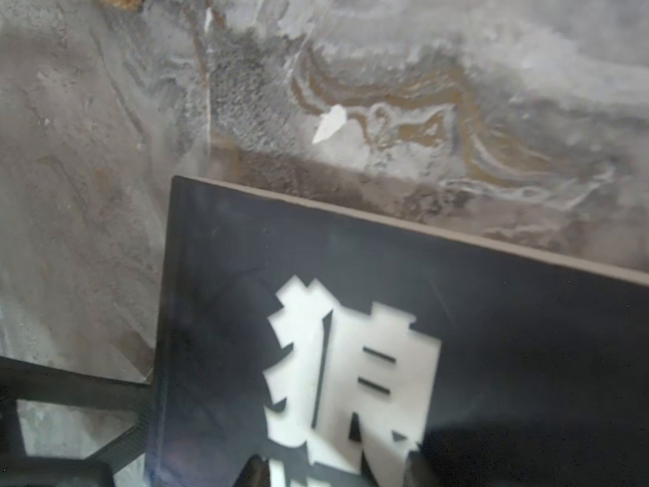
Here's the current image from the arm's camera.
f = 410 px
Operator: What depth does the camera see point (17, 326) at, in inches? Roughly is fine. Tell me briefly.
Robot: Its depth is about 9 inches.
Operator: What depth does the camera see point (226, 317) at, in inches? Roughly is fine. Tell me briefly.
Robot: Its depth is about 5 inches.
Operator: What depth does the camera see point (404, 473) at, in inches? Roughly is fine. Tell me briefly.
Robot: Its depth is about 4 inches.
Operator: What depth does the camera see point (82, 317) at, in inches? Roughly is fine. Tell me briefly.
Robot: Its depth is about 8 inches.
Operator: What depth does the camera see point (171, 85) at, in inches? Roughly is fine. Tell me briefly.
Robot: Its depth is about 6 inches.
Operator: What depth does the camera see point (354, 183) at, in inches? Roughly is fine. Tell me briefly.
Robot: Its depth is about 5 inches.
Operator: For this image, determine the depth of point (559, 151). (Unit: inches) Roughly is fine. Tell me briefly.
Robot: I'd estimate 4 inches.
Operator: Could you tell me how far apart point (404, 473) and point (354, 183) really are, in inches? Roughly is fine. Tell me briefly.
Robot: I get 3 inches.
